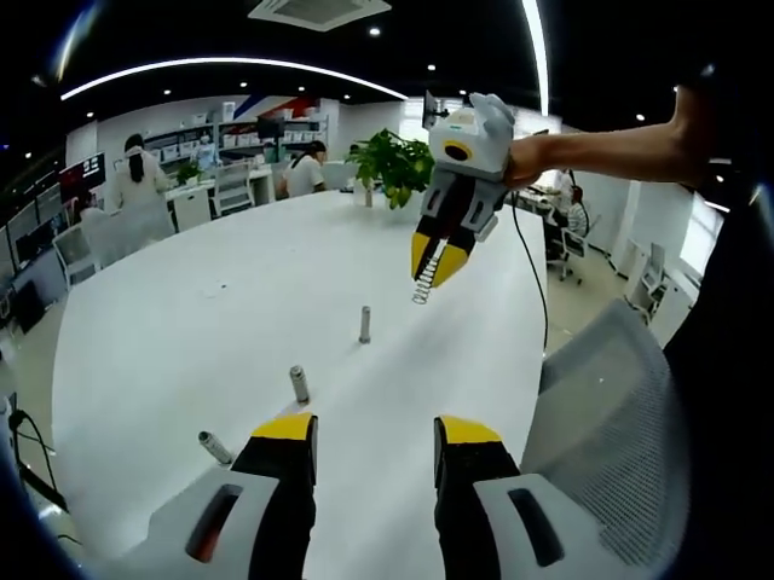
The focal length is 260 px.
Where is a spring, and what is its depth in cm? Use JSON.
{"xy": [428, 274], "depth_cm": 26.8}
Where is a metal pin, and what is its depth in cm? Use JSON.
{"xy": [208, 440], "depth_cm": 16.1}
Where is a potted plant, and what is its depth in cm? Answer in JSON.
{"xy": [391, 160], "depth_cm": 73.6}
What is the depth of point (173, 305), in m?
0.395
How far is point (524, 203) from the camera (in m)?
2.735
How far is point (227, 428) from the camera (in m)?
0.225
